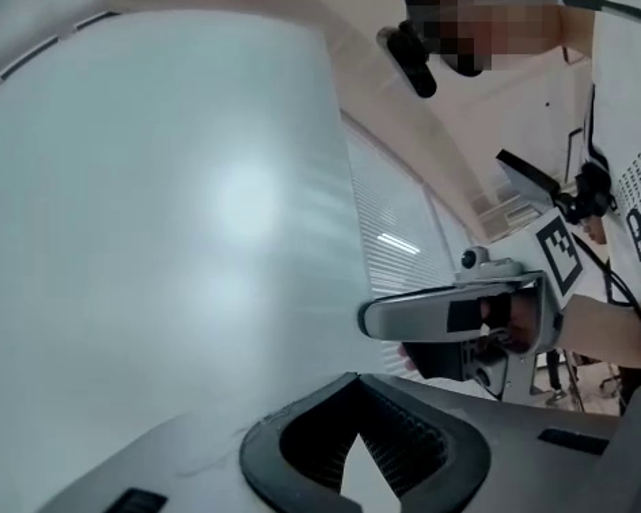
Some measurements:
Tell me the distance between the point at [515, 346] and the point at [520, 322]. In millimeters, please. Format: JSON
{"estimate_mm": 21}

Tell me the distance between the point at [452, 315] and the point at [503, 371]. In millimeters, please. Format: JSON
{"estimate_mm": 81}

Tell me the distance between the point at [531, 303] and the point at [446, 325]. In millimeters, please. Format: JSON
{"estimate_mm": 68}

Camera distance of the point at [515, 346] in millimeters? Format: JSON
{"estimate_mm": 102}

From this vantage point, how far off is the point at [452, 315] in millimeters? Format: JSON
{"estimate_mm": 106}

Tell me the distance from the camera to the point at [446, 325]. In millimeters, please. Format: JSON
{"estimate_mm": 106}

